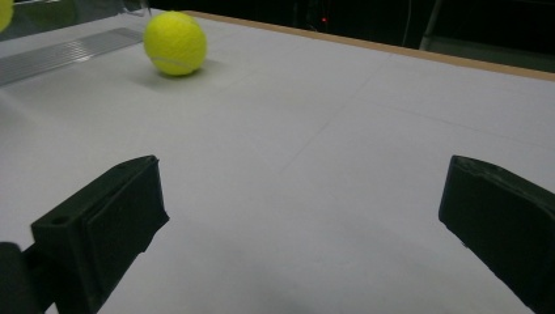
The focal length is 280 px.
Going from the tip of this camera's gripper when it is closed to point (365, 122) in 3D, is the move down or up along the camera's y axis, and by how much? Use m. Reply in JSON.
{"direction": "up", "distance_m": 0.040}

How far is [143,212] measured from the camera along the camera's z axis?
7.9 centimetres

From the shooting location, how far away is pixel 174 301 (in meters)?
0.131

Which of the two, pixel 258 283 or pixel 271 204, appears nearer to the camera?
pixel 258 283

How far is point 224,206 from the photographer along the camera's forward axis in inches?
6.93

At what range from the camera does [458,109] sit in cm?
27.0

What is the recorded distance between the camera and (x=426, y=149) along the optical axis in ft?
0.726

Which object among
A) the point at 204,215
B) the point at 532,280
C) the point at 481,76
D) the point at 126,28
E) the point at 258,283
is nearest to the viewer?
the point at 532,280

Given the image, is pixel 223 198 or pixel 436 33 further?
pixel 436 33

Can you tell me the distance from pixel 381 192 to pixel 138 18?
1.381ft

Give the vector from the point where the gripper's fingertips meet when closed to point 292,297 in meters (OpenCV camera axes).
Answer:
(-0.001, 0.058, 0.021)

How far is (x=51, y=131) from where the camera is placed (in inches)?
9.35

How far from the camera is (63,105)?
27.2 centimetres

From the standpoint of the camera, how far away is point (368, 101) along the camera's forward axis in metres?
0.279

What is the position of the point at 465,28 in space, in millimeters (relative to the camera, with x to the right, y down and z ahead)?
(882, -606, 1315)

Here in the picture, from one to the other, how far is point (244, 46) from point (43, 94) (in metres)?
0.243

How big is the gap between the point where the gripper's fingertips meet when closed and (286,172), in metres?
0.088

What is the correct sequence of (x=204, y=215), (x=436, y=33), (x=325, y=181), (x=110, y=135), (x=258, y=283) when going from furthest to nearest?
1. (x=436, y=33)
2. (x=110, y=135)
3. (x=325, y=181)
4. (x=204, y=215)
5. (x=258, y=283)

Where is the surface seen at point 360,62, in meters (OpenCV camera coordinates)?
(0.107, -0.122, 0.360)

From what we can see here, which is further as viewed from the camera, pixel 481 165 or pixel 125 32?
pixel 125 32

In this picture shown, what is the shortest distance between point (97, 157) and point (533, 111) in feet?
1.256

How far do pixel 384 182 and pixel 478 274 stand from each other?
0.072 m

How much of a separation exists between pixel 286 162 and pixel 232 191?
4.6 centimetres

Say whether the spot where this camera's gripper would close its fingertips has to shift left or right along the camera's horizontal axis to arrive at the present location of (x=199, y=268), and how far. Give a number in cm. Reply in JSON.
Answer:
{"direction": "left", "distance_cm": 4.8}

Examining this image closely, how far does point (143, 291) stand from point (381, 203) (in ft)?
0.464

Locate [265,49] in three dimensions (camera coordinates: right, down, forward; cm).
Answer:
(-1.6, -15.3, 39.8)

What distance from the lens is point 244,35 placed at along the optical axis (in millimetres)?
444
